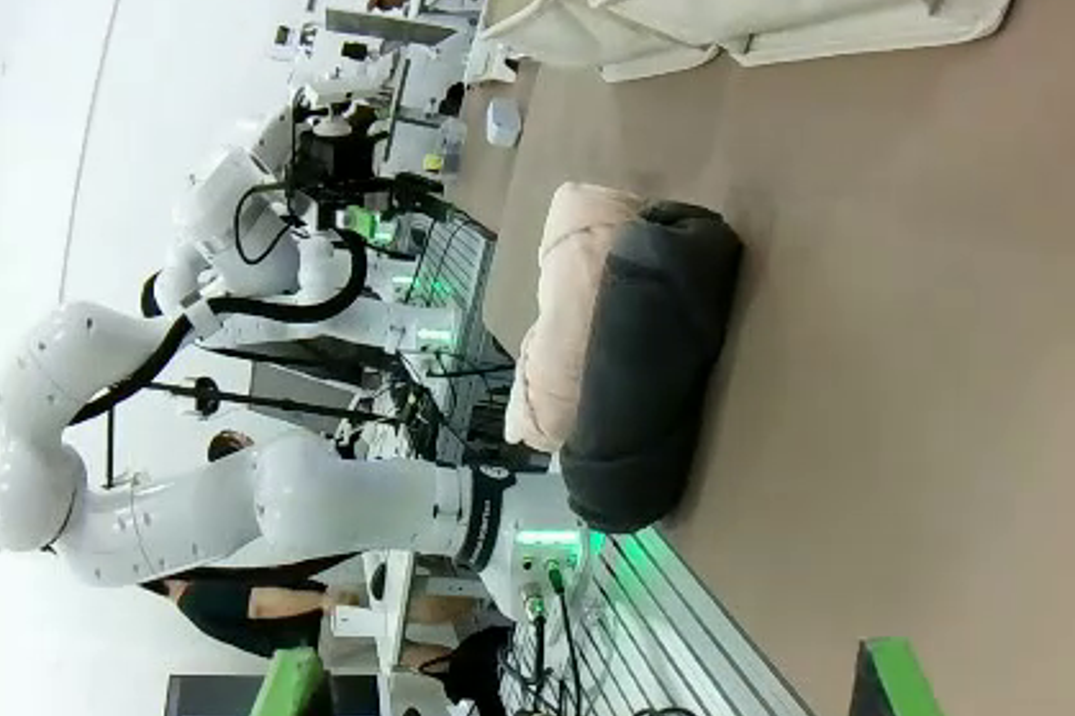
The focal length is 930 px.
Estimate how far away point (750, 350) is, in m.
0.543
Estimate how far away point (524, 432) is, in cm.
74.0
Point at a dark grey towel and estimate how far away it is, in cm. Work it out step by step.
Position in the image: (670, 268)
Endpoints: (611, 529), (687, 207)
Apparent span = √((687 − 611)² + (529 − 207)²) = 331 px
Physical span ≈ 20.4 cm
Depth = focal length × physical span ÷ apparent span = 930 × 20.4 ÷ 331 = 57.3 cm
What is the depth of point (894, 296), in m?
0.423
